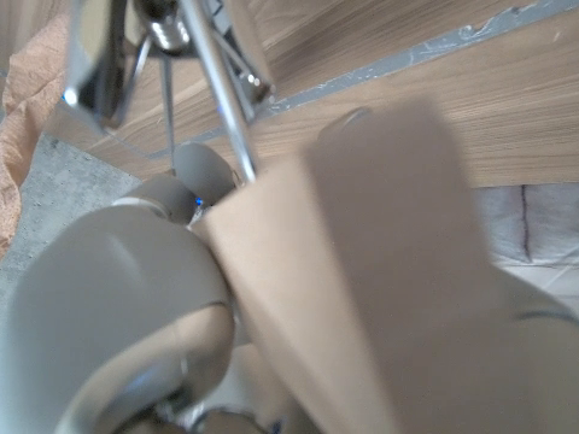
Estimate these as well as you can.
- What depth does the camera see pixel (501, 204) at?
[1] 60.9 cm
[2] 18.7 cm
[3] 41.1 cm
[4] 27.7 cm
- 3
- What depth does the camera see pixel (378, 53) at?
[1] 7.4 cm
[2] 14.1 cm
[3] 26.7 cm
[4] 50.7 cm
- 3
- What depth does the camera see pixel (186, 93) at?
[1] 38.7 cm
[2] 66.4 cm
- 1
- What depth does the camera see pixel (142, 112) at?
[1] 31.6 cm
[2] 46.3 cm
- 2
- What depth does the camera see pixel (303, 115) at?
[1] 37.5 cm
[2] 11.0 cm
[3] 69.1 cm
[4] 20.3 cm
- 1
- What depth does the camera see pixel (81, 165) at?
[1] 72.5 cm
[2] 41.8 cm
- 1
